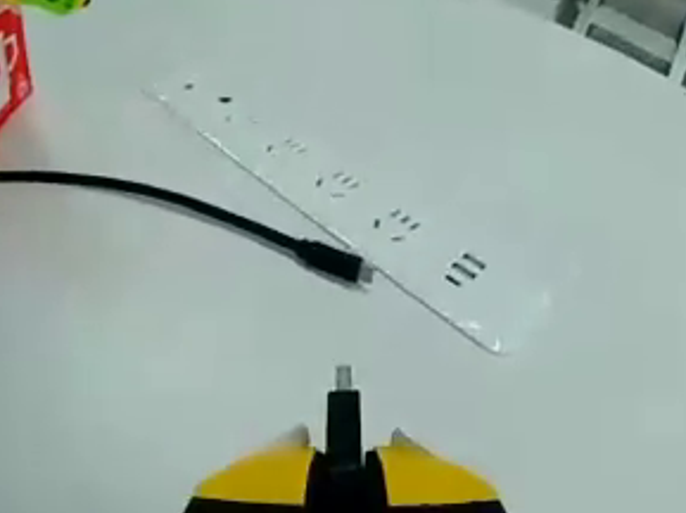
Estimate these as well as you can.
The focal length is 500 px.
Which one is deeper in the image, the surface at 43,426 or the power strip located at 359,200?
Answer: the power strip located at 359,200
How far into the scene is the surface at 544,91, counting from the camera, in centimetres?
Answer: around 43.5 centimetres
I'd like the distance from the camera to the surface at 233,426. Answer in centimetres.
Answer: around 16.6 centimetres
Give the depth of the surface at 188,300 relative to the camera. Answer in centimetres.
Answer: around 20.3 centimetres
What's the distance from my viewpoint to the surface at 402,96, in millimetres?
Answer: around 368 millimetres
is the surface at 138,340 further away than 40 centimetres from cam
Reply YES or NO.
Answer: NO
